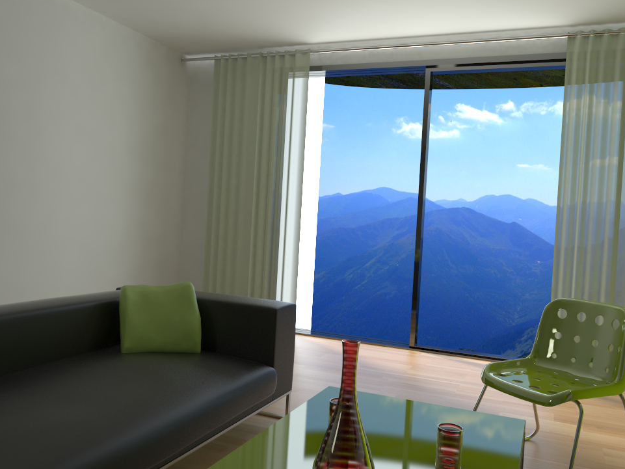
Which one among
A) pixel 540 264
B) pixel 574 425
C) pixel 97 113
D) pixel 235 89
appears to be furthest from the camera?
pixel 540 264

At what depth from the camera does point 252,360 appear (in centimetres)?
287

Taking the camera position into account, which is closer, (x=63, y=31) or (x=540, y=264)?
(x=63, y=31)

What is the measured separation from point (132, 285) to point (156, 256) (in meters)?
2.67

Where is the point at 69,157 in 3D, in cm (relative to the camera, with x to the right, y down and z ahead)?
(-188, -60, 447)

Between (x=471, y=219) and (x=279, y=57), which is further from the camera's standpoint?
(x=471, y=219)

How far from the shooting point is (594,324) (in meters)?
2.65

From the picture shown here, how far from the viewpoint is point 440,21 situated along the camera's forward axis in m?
4.40

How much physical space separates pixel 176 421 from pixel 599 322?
3.44 meters

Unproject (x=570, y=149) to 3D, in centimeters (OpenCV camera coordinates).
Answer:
(195, -64, 435)

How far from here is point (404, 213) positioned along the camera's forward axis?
436 inches

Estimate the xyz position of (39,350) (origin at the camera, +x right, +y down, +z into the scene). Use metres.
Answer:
(-1.16, 0.50, 2.47)

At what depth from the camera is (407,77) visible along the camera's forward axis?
434 inches

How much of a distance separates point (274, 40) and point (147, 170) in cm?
165

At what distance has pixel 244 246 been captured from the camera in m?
5.44

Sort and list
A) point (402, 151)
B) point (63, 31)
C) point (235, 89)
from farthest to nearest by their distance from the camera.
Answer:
1. point (402, 151)
2. point (235, 89)
3. point (63, 31)

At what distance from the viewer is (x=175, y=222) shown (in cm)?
577

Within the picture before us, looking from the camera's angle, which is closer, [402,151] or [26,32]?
[26,32]

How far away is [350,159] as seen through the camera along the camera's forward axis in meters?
11.1

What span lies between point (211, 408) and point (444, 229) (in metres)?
9.15

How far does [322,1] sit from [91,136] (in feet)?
6.98

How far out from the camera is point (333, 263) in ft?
36.5

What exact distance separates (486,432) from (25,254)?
3.46m
